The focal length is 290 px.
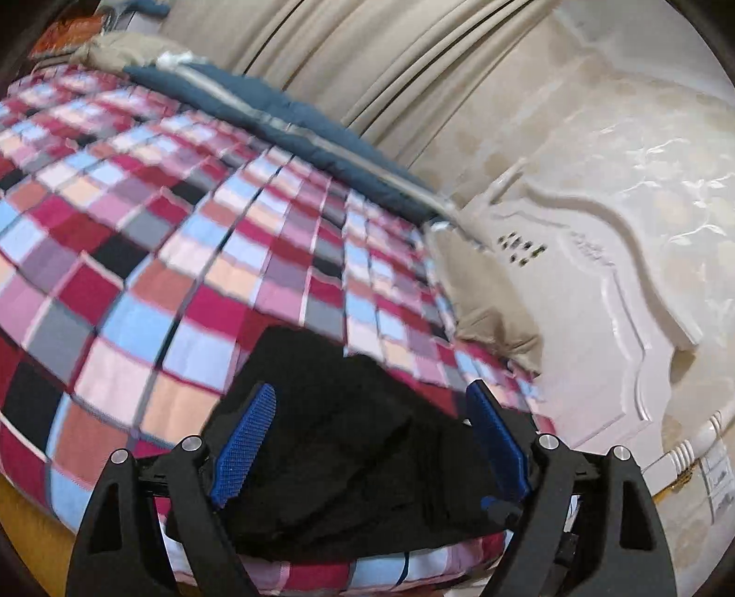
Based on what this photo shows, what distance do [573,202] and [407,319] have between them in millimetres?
950

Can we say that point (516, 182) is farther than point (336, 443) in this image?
Yes

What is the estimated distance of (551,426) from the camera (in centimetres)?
60.8

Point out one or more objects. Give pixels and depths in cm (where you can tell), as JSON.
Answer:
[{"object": "black pants", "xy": [350, 440]}, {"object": "dark blue quilt", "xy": [285, 123], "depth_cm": 74.6}, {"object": "tan pillow", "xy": [485, 305], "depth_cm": 64.2}, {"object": "white carved headboard", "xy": [625, 295]}, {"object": "checked bedspread", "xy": [183, 258], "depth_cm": 28.6}]

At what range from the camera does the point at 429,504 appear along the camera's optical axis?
0.852ft

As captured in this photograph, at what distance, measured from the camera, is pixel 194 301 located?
26.4 centimetres

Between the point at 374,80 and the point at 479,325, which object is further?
the point at 374,80

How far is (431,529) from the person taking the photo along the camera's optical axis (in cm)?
23.7

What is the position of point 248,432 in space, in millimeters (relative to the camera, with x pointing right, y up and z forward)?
(-41, -46, 85)

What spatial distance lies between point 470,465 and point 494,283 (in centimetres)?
58.0

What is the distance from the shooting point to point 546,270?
3.008 ft

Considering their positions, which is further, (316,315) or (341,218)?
(341,218)

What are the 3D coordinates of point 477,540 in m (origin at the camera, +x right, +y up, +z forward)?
(0.147, -0.321, 0.257)

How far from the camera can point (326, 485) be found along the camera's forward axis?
8.31 inches

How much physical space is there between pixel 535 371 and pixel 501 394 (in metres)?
0.264

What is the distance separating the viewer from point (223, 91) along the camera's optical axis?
63.0cm

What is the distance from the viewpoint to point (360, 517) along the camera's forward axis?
0.209 meters

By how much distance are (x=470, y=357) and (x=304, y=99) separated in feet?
4.984
